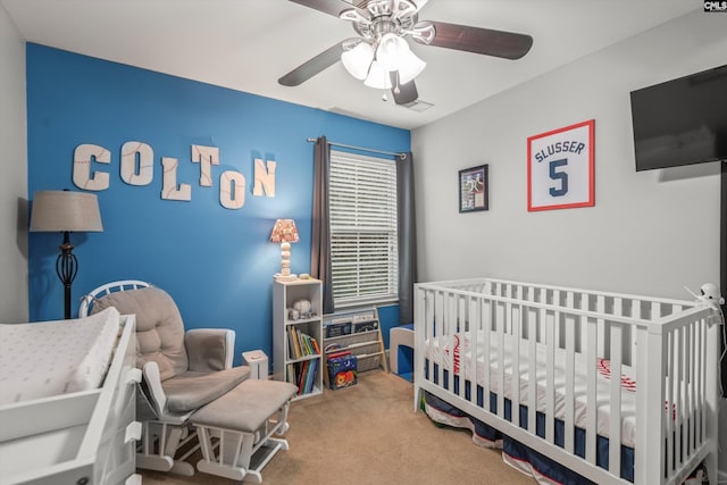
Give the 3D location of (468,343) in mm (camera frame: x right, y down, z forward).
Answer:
(675, 650, 2193)

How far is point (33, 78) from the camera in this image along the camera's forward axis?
2.10 metres

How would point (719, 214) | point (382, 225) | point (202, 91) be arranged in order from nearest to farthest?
point (719, 214) < point (202, 91) < point (382, 225)

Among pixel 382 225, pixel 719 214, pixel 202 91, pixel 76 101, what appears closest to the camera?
pixel 719 214

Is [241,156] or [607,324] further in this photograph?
[241,156]

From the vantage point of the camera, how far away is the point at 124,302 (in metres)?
2.01

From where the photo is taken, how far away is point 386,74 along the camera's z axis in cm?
162

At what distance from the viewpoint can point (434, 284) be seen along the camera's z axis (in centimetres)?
245

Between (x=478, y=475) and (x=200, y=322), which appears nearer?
(x=478, y=475)

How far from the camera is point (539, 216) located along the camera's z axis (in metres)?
2.55

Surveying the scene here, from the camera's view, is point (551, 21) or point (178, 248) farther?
point (178, 248)

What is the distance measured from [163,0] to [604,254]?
2.88 meters

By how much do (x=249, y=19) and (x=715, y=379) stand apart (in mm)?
2968

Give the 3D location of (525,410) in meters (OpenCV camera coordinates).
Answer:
(0.85, 0.88, 1.79)

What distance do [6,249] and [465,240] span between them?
314 centimetres

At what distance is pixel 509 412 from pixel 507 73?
2.25 metres

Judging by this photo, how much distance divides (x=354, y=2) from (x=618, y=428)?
202 cm

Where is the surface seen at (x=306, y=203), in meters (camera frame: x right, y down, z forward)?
(-0.52, -0.35, 3.10)

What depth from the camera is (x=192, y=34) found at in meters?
2.00

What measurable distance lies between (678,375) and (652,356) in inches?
11.2

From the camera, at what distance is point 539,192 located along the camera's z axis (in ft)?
8.32

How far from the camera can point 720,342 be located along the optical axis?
65.3 inches

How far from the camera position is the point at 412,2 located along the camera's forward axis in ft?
4.27
